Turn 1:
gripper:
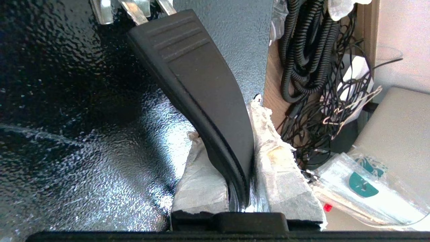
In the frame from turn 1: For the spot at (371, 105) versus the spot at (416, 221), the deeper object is the spot at (371, 105).
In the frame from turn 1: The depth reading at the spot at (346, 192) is 673 mm.
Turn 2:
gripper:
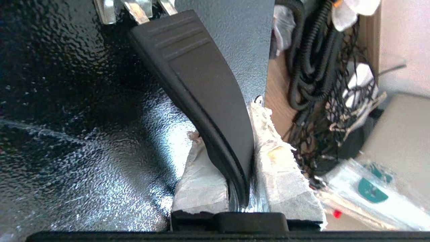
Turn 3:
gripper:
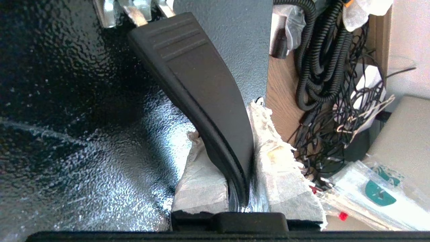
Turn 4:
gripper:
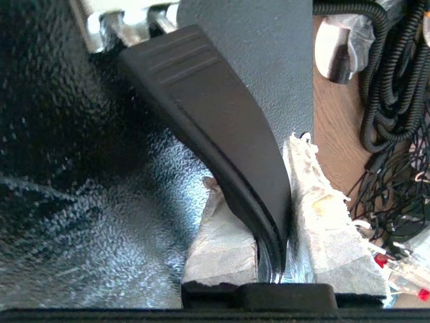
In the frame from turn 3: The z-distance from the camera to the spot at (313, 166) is 848 mm.
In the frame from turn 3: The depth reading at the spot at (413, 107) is 915 mm.
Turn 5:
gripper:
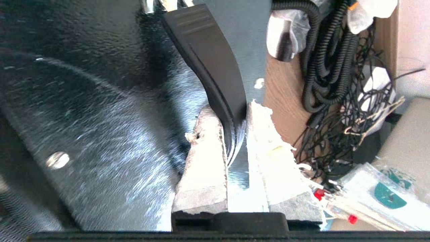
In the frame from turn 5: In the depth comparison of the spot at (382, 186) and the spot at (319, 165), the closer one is the spot at (382, 186).
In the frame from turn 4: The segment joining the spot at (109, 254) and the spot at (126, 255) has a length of 14 mm.
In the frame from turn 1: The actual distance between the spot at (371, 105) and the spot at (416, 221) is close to 516 mm.
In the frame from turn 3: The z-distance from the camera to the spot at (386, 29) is 598 mm.
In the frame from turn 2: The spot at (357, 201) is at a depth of 680 mm.
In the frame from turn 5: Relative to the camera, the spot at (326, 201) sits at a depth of 736 mm.
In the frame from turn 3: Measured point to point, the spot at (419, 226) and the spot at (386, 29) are 570 mm apart.
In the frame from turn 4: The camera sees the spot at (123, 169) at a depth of 227 mm.
